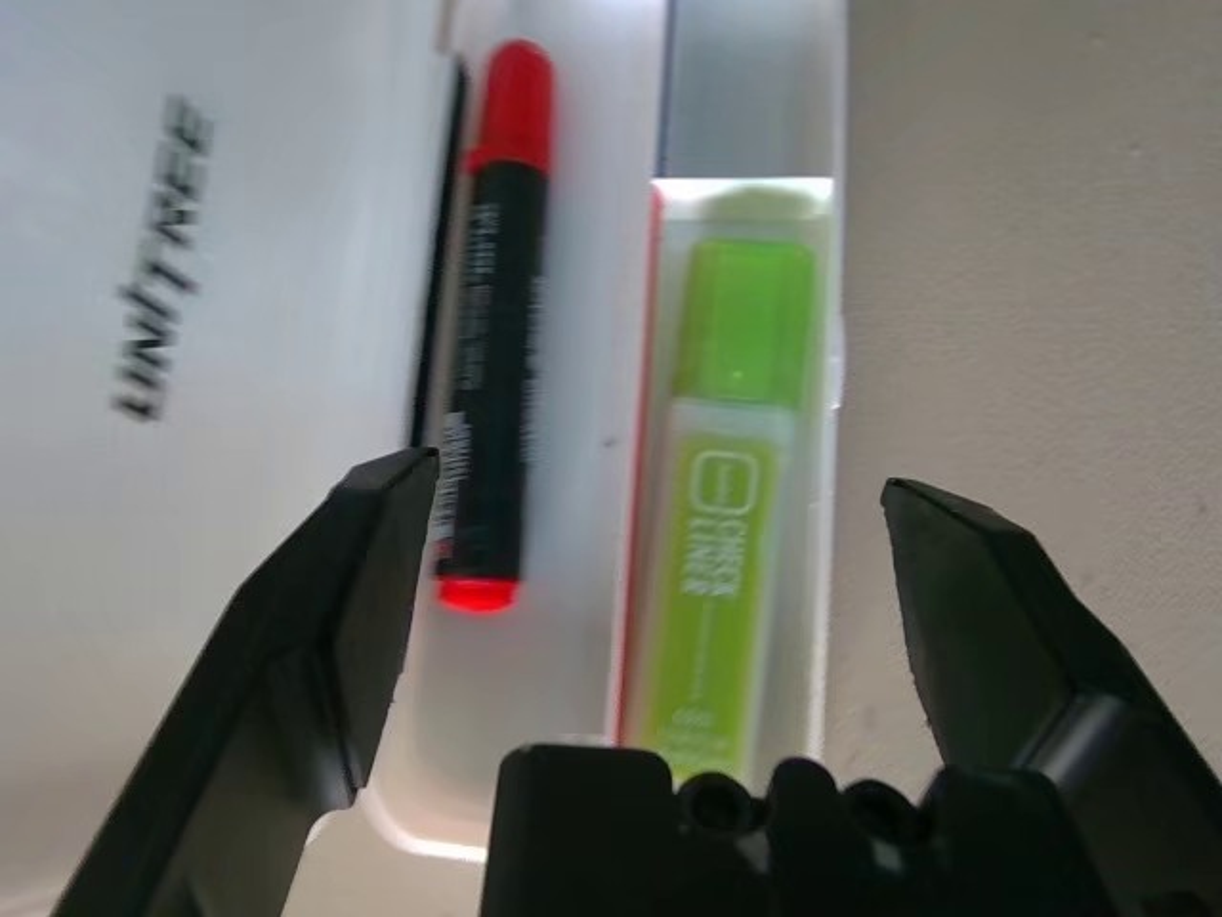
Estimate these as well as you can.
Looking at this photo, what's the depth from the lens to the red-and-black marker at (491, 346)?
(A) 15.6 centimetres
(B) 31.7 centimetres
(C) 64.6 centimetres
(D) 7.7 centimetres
(A)
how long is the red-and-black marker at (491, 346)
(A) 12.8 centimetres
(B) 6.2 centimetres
(A)
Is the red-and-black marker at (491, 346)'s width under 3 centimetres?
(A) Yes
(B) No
(A)
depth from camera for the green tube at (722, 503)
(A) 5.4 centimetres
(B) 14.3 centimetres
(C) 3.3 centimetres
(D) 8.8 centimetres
(B)
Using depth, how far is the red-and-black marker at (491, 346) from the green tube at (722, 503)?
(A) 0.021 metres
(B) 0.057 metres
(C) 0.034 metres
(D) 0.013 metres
(B)
